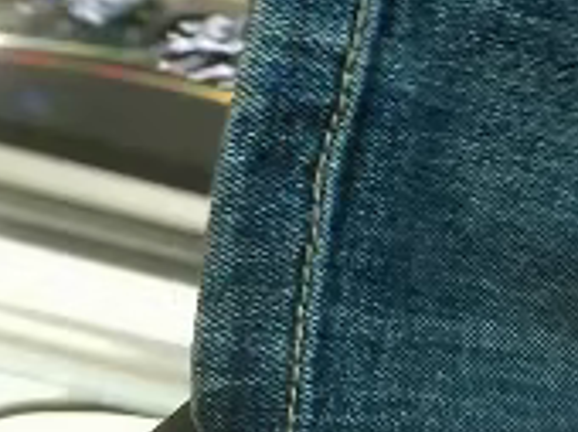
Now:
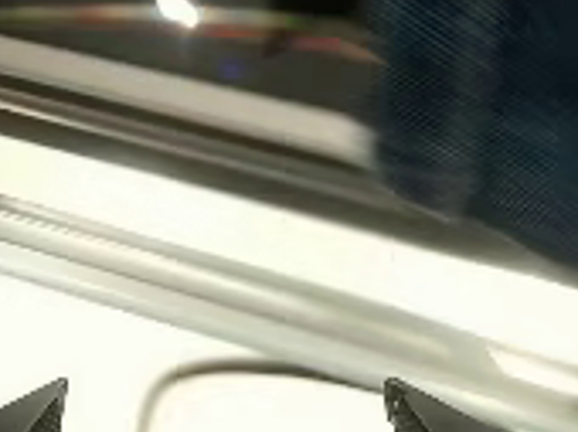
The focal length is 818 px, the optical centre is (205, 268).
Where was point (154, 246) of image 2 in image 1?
out of view
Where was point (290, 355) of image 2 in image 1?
[92, 397]
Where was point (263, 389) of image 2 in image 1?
[67, 429]
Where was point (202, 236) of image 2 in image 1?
[3, 289]
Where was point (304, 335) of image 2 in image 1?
[104, 378]
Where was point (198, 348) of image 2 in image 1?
[2, 394]
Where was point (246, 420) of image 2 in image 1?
out of view
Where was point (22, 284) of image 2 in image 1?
out of view
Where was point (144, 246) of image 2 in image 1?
out of view
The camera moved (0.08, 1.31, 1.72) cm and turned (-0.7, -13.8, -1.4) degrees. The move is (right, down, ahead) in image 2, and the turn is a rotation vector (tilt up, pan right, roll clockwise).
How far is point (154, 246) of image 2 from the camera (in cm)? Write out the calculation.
In image 1: out of view, so can't triangulate
Depth by eye ≈ 27.6 cm
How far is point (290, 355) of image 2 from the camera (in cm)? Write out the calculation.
In image 1: (92, 397)
Lens distortion: small
With the camera's turn undone = (92, 397) rotated by (0.7, 13.8, 1.4) degrees = (287, 386)
Shift in y = 386 - 355 = 31 px
Pixels from centre = 386 - 268 = 118 px
Depth = (focal length * move down - pixels from centre * move ahead) / shift = (818 * 1.31 - 118 * 1.72) / 31 = (1071.58 - 202.96) / 31 = 868.62 / 31 = 28.0 cm
